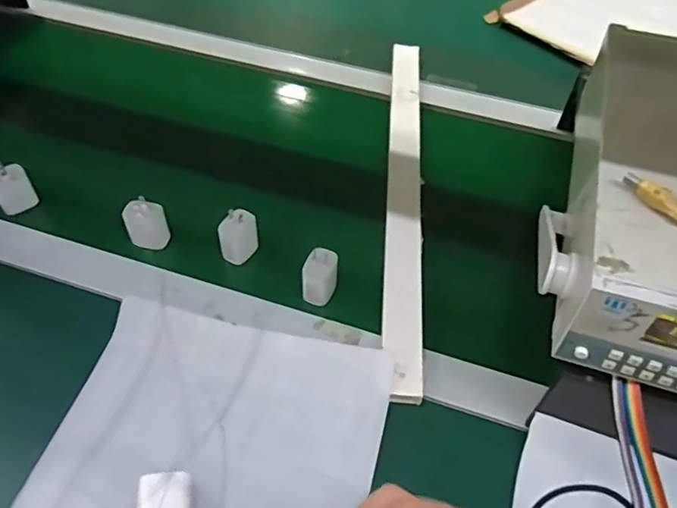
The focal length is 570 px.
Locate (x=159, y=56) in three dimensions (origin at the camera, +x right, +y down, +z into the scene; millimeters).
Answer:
(-374, -413, 1198)

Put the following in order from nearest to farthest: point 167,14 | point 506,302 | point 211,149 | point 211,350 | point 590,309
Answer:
1. point 590,309
2. point 211,350
3. point 506,302
4. point 211,149
5. point 167,14

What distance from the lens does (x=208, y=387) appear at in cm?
52.2

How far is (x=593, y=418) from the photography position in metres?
0.44

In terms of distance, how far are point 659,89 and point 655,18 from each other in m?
0.69

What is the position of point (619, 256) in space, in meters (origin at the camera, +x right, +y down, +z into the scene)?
(0.188, 0.002, 0.384)

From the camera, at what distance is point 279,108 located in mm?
1474

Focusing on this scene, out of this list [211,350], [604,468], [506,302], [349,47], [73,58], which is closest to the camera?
[604,468]

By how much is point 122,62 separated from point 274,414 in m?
0.90

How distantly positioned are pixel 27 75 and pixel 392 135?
2.200 feet

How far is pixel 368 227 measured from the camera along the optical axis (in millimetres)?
777

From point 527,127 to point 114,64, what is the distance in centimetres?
80.0

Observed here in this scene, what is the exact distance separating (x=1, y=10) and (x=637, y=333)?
975 mm

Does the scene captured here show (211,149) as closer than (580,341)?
No

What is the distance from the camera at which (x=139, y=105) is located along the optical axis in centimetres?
122.0

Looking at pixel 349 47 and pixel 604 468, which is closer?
pixel 604 468

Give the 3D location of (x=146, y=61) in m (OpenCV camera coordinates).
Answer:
(-0.396, -0.396, 1.182)

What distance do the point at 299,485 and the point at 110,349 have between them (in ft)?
0.70

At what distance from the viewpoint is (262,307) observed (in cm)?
59.8

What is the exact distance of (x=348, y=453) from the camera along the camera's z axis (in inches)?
19.31

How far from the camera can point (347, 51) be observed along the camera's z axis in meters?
1.97

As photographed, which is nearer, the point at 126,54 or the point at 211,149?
the point at 211,149

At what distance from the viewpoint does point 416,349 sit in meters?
0.54
